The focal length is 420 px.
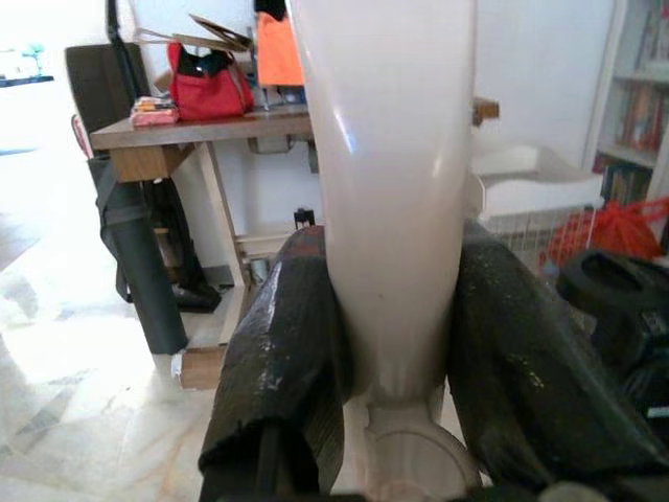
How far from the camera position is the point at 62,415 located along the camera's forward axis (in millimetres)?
1092

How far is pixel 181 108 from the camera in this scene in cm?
98.6

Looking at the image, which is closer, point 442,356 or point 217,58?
point 442,356

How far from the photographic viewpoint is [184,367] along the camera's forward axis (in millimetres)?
1113

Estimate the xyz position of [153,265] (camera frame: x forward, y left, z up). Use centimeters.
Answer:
(117.6, 50.5, -5.4)

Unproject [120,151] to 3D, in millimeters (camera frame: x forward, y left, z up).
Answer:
(950, 481, 212)

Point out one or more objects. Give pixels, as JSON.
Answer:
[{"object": "dustpan handle", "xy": [386, 157]}]

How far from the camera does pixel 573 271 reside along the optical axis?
0.897 meters

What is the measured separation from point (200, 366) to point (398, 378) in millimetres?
1151

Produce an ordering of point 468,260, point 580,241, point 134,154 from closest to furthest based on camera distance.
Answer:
point 468,260, point 134,154, point 580,241

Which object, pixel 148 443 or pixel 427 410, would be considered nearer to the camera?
pixel 427 410

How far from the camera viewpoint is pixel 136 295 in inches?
47.07

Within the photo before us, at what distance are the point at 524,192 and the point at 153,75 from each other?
111.6 centimetres

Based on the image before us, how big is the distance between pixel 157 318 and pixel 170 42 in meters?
0.736

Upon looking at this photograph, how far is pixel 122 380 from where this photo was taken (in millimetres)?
1194

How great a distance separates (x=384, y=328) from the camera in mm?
64

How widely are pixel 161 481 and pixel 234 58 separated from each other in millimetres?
980

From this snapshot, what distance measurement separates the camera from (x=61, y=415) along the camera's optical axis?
3.583 feet
